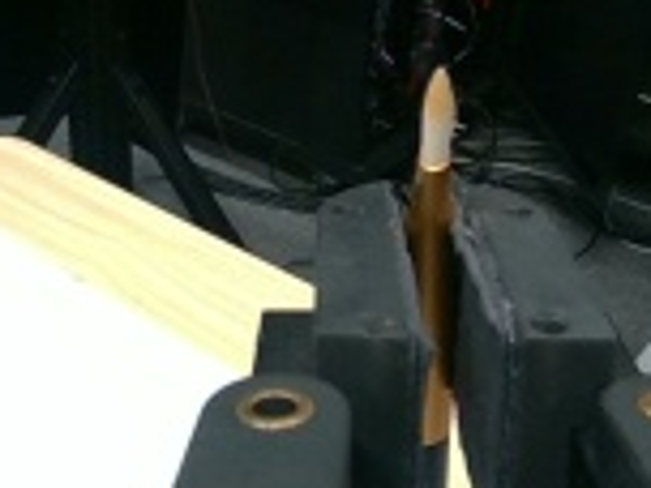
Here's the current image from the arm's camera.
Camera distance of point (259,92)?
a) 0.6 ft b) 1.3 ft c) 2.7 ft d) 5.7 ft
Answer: d
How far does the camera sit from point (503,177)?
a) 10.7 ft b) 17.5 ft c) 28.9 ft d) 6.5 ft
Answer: d
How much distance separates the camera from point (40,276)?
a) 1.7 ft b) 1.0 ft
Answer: a
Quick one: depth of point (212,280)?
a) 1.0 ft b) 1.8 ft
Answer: b
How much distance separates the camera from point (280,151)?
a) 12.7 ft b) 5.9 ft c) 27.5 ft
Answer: b
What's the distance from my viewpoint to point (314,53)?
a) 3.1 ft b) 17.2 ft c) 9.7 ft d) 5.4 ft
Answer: d
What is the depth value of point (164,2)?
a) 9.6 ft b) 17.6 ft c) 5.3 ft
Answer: c
